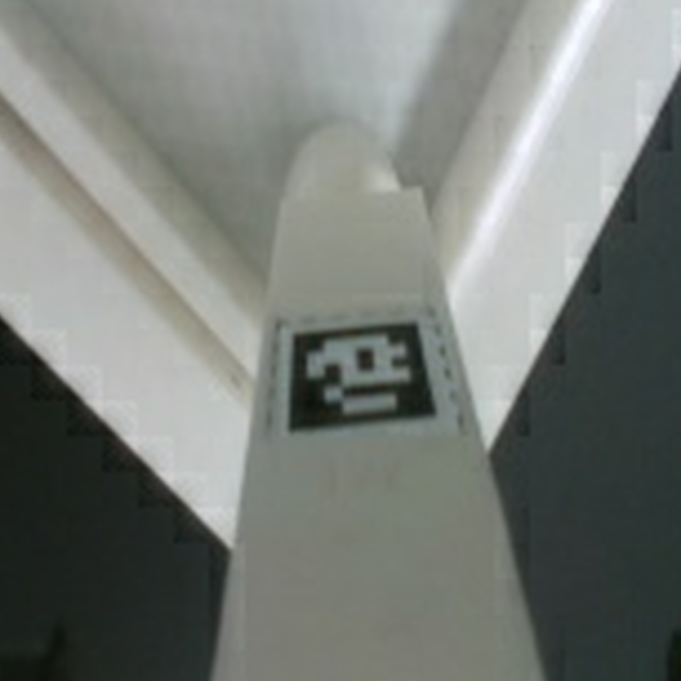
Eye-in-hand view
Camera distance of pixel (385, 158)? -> 7.3in
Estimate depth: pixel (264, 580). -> 3.0in
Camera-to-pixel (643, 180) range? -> 8.0in
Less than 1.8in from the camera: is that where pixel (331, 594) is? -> no
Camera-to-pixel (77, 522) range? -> 7.9in
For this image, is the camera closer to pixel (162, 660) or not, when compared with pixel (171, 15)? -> no
